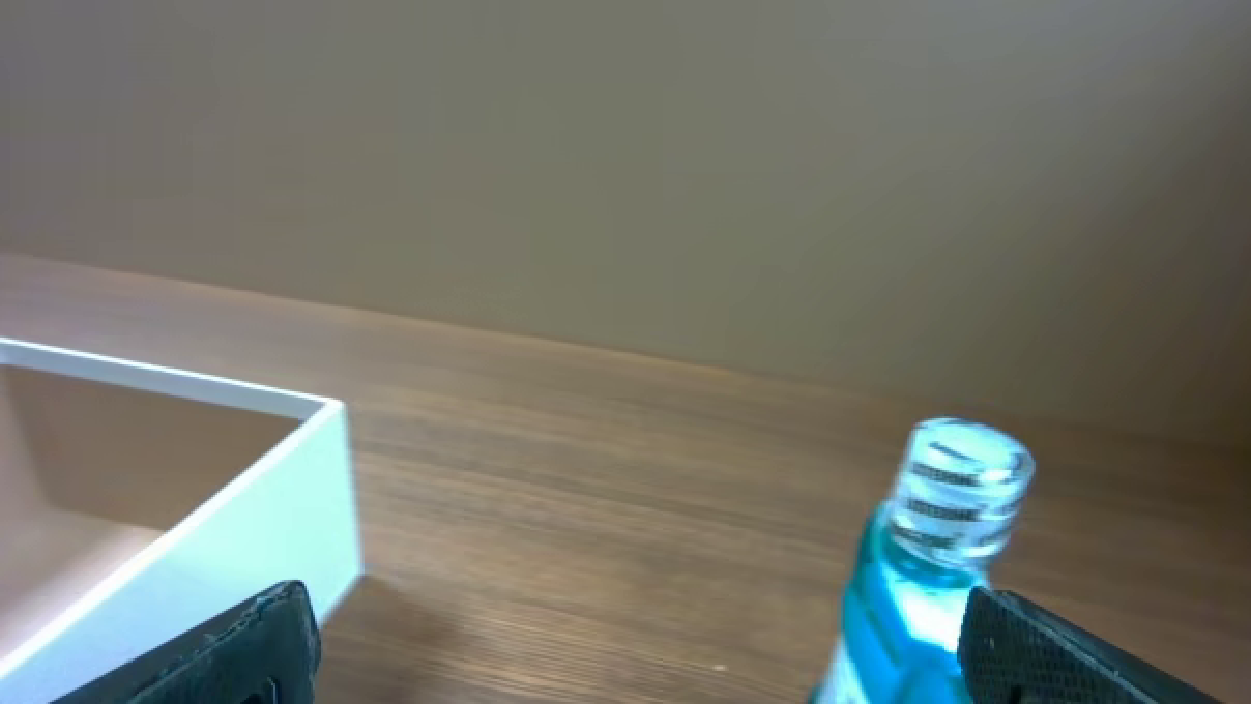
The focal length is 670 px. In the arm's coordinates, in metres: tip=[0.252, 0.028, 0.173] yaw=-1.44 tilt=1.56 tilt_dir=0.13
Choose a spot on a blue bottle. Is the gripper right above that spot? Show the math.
Blue bottle: pixel (891, 700)
Where the gripper would land: below the image
Error right in the image ≈ 0.075 m
Error up in the image ≈ 0.060 m
Image right, in the arm's axes = (cos(yaw), sin(yaw)) = (cos(-1.44), sin(-1.44)) = (0.130, -0.991)
Image up, in the arm's axes = (-sin(yaw), cos(yaw)) = (0.991, 0.130)
Move = error right × image right + error up × image up = 0.075 × (0.130, -0.991) + 0.060 × (0.991, 0.130) = (0.069, -0.067) m
Target = tip + move = (0.252, 0.028) + (0.069, -0.067) = (0.321, -0.039) m
Length of the move = √(0.069² + (-0.067)²) = 0.096 m
Lined up (within 0.02 m)? 0.096 ≥ 0.02, so no
